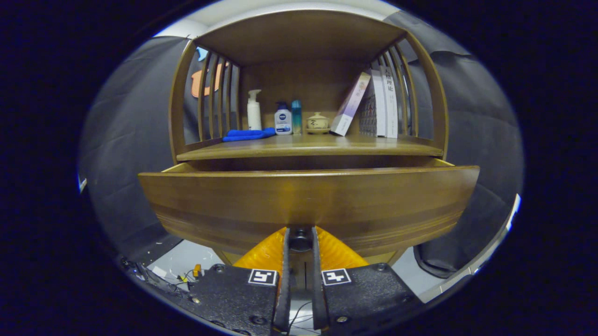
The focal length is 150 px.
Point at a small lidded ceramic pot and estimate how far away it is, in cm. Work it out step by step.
Location: (317, 122)
Edges: (306, 123), (329, 123)
Size in the image = 329 - 306 = 23 px
True size ~ 7.6 cm
Depth = focal length * true size / size in the image = 150 * 7.6 / 23 = 49.6 cm
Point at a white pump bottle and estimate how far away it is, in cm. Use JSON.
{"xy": [254, 110], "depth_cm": 45.8}
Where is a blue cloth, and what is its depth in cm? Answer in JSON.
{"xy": [248, 135], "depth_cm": 42.2}
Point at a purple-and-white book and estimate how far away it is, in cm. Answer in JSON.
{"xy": [351, 104], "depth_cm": 35.8}
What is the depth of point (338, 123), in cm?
38.4
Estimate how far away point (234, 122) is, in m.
0.501
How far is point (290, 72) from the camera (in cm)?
46.0
